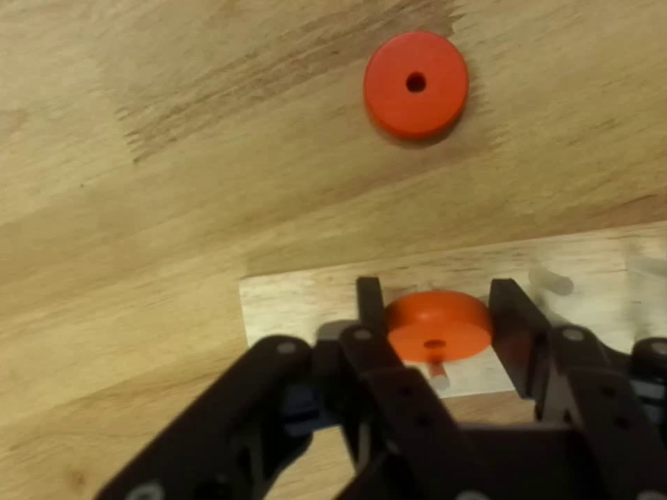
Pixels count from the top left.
Depth of the wooden stand seen at (x=291, y=295) from the viewer? ~20.0 centimeters
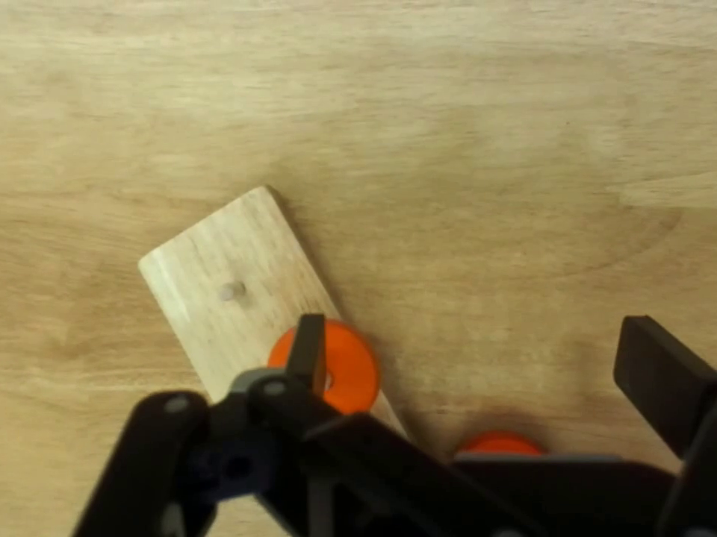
Depth of the spot at (x=373, y=154) from the viewer? ~19.6 centimeters
